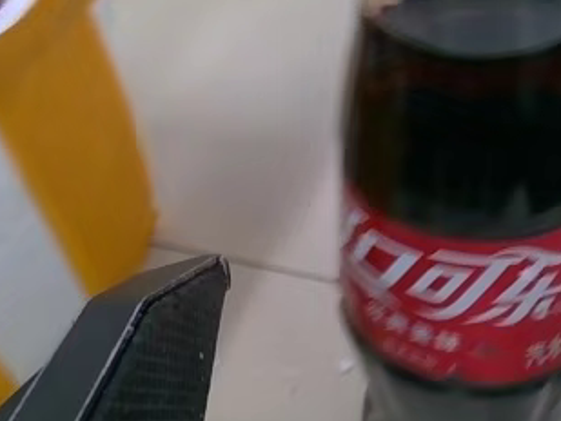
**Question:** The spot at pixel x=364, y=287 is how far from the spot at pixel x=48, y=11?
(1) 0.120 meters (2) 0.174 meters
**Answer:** 1

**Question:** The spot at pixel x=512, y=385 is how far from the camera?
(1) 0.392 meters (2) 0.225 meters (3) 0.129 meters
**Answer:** 3

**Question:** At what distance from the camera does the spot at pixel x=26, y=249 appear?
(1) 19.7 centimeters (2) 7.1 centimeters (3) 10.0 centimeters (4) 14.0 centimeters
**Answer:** 1

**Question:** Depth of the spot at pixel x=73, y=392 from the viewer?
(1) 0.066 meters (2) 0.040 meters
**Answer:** 1

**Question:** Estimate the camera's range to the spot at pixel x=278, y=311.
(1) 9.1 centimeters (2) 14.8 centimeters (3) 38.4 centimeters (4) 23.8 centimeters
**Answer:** 4

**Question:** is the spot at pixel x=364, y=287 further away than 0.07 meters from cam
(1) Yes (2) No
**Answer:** 1

